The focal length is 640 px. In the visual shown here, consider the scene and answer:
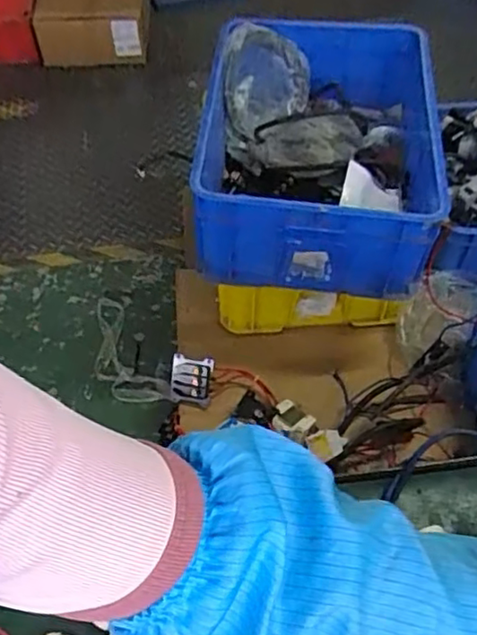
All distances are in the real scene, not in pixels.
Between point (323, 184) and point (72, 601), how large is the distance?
3.990 feet

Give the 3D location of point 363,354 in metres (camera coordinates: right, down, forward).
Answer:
(0.271, 0.087, 1.385)

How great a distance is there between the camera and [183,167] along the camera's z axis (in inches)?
75.70

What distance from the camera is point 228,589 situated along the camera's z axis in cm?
24.3

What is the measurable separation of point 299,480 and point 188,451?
5.3cm

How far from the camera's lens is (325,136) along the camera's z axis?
1423 millimetres

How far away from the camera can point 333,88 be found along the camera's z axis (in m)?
1.533

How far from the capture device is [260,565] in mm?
261

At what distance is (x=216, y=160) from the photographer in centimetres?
141.0

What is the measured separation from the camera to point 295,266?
3.912ft

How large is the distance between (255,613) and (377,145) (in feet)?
4.259

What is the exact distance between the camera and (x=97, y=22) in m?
2.217

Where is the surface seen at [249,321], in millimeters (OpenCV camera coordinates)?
(26, 19, 1441)

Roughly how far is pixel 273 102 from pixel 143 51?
894 millimetres

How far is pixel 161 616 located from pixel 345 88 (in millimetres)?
1532

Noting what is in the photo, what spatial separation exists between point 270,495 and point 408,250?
93.0 cm

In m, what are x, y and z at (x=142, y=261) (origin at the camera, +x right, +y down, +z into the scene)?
(-0.250, -0.134, 1.732)

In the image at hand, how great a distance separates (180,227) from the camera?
1.821 m
